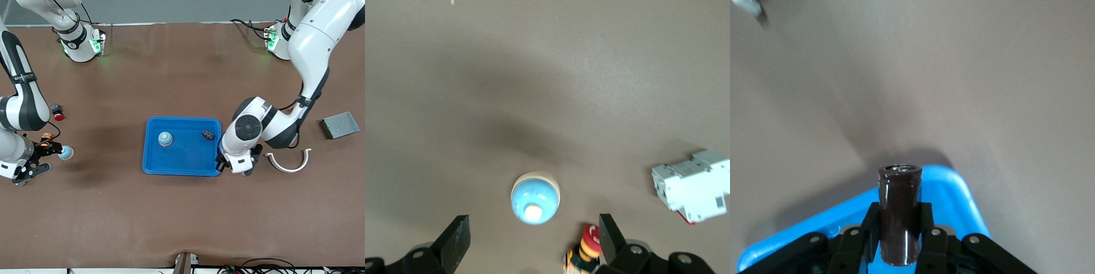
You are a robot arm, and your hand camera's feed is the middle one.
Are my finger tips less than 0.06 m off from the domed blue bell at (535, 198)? Nope.
